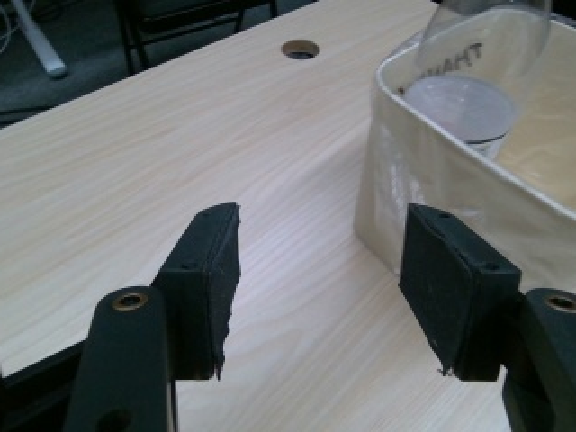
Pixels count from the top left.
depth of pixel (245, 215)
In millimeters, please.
Approximately 342 mm
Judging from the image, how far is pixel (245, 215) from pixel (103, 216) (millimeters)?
Approximately 124 mm
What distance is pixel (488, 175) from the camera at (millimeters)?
Approximately 184 mm
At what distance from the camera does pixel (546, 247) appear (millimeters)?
Approximately 180 mm
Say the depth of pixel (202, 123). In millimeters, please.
Approximately 414 mm
